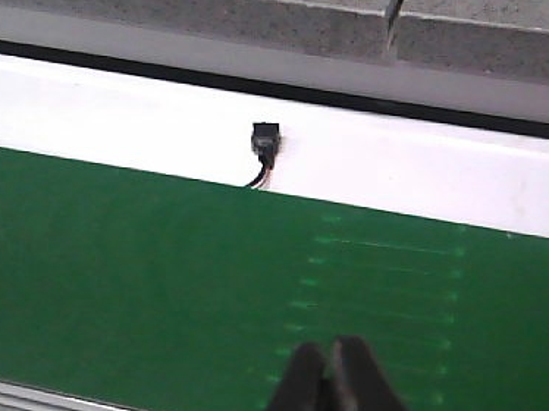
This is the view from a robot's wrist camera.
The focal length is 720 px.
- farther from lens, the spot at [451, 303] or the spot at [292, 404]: spot at [451, 303]
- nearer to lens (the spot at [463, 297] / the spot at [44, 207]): spot at [463, 297]
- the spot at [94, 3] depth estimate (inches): 23.1
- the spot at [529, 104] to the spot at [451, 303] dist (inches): 9.5
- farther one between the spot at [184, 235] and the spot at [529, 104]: spot at [529, 104]
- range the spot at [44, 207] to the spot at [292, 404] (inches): 14.0
